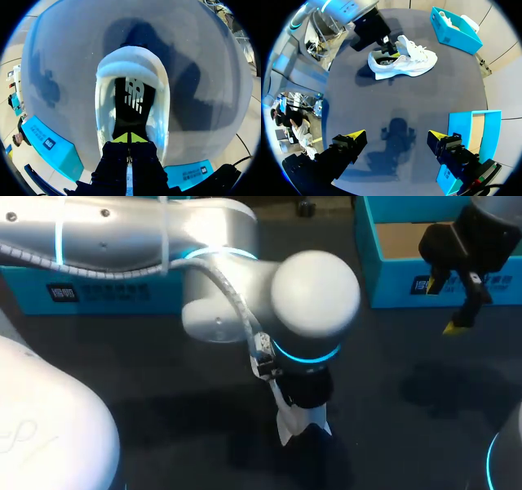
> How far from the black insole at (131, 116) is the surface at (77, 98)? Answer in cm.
Somewhere around 14.8 centimeters.
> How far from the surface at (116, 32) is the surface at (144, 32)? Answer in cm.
Somewhere around 5.4 centimeters.
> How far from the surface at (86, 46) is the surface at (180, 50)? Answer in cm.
Somewhere around 19.6 centimeters.
